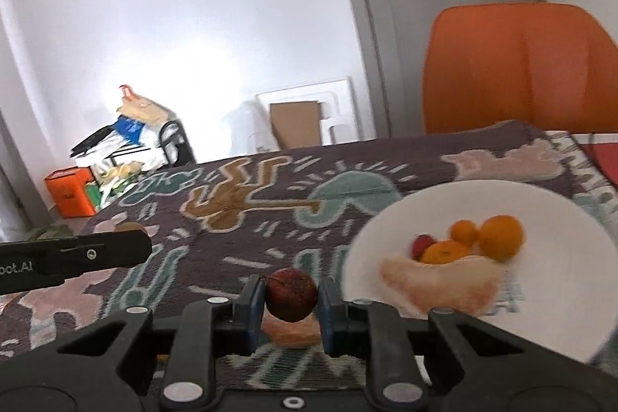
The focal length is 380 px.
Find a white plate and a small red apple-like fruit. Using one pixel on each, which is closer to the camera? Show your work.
White plate: at (566, 274), depth ≈ 21.8 cm
Small red apple-like fruit: at (290, 288), depth ≈ 12.0 cm
Depths: 12.0 < 21.8
Closer: small red apple-like fruit
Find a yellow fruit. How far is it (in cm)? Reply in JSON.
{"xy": [502, 236], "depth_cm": 25.0}
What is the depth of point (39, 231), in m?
2.386
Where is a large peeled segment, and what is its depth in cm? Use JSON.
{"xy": [468, 283], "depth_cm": 21.0}
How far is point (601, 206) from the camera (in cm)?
26.6
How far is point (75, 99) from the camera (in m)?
2.080
